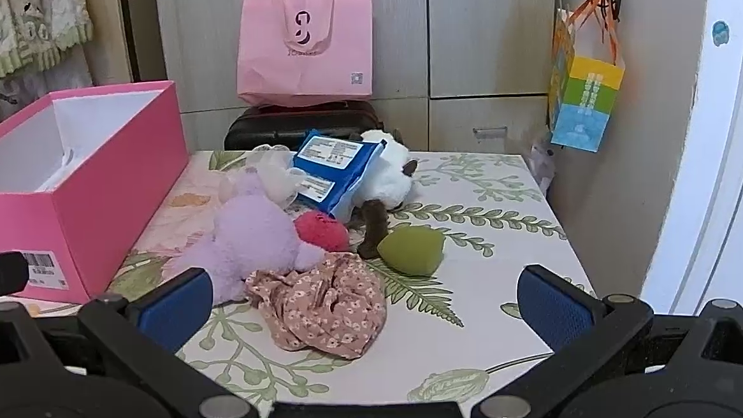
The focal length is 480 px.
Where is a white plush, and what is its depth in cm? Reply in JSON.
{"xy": [386, 183], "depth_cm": 44.4}
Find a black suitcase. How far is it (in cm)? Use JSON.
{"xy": [343, 119], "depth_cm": 107.5}
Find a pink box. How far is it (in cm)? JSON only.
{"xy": [71, 176], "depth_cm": 31.8}
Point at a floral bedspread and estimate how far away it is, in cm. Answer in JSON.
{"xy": [453, 338], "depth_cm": 31.6}
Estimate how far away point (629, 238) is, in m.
0.790
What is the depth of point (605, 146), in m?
0.906
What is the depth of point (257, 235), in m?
0.353
